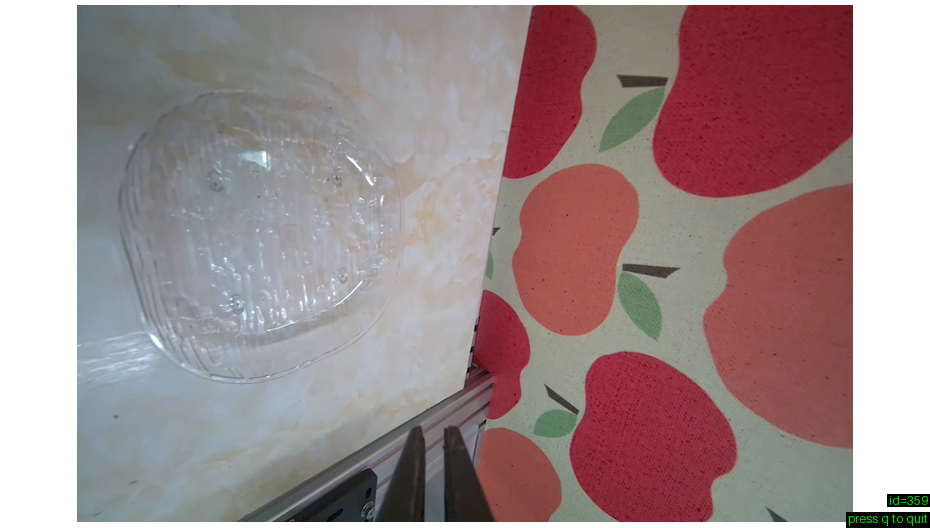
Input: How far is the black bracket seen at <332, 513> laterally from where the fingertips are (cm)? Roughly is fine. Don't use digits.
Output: left by eight centimetres
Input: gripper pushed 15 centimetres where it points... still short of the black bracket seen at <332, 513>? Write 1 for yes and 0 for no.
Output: 0
